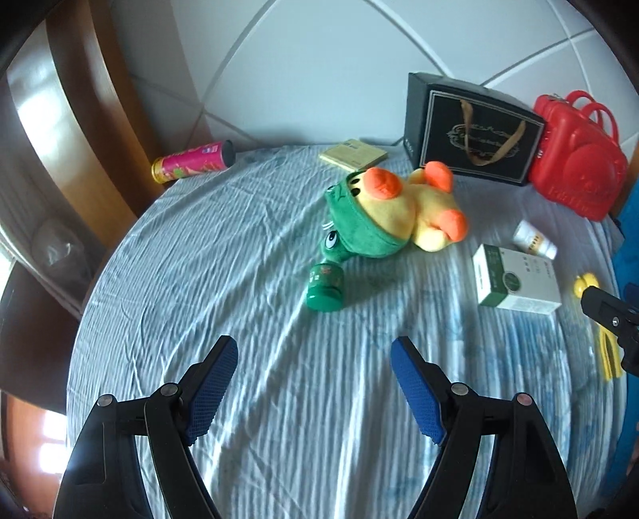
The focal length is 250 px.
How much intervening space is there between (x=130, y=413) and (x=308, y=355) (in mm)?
205

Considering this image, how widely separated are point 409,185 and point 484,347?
0.212 meters

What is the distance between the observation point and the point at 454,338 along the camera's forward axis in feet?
0.782

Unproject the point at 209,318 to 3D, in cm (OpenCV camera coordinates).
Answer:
(-13.2, 5.7, 28.3)

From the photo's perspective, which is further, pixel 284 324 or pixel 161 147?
pixel 161 147

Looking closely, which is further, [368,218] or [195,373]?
[368,218]

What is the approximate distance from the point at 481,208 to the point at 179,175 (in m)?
0.616

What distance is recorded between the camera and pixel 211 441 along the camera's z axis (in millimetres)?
202

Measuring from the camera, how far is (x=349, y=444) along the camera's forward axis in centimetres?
19.4

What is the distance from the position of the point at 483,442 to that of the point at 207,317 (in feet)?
1.163

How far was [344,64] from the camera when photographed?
1.138 feet

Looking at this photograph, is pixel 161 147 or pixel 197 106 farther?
pixel 161 147

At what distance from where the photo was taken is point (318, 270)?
26.4 centimetres

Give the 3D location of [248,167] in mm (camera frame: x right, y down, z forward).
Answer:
(-139, -218, 468)

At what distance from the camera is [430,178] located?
269 millimetres

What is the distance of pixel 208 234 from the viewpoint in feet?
1.210

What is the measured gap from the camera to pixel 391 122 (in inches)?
17.30

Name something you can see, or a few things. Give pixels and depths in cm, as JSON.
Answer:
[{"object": "small green cylindrical stamp-like toy", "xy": [324, 288], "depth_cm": 25.2}]
